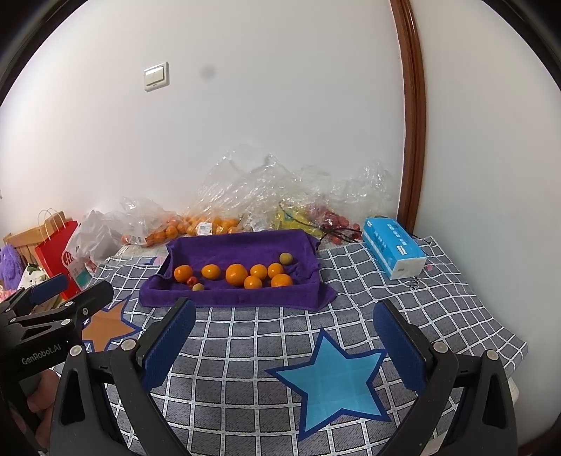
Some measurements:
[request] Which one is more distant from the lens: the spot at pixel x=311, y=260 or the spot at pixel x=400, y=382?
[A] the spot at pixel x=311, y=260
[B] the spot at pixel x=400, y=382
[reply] A
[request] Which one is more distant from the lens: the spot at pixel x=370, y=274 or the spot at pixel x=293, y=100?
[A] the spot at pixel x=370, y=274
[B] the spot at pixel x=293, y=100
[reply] B
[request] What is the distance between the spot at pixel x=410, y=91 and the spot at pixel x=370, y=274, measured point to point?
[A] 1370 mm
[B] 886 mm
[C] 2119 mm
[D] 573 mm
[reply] D
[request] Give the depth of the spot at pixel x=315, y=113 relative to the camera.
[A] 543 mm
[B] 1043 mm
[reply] A
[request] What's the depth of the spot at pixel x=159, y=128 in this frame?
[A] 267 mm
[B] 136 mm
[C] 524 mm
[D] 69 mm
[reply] C
